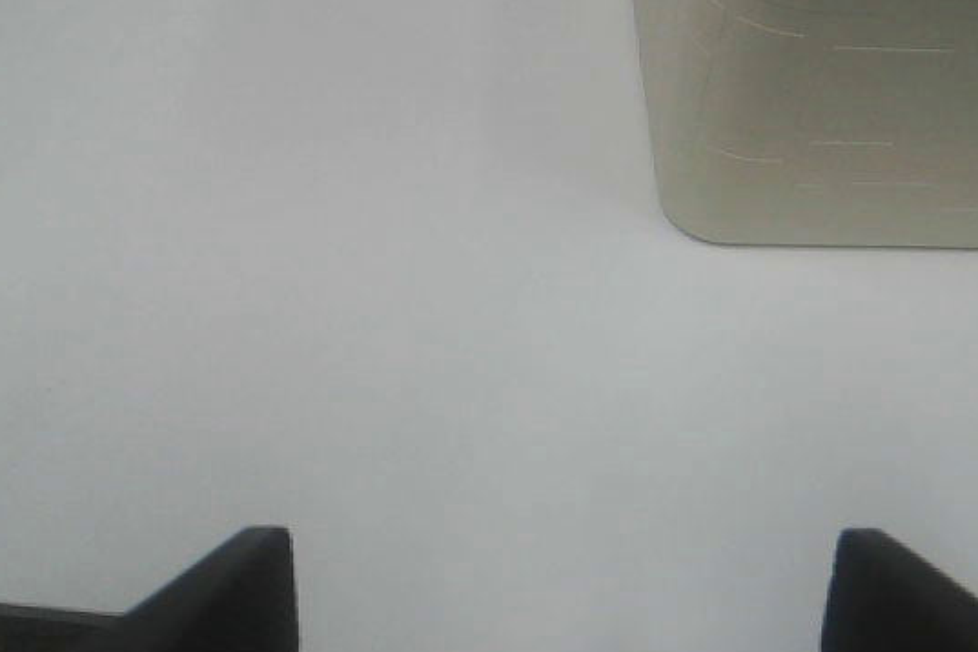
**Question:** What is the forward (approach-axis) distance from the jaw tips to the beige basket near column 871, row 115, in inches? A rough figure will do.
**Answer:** Roughly 11 in

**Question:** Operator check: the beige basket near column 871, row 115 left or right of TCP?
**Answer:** Right

